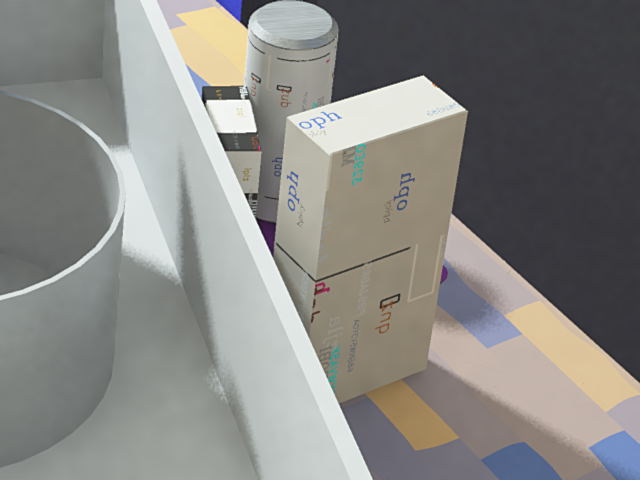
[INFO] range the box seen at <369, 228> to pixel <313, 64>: 0.16m
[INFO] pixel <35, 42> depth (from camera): 1.31m
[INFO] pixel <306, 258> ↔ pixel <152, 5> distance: 0.24m
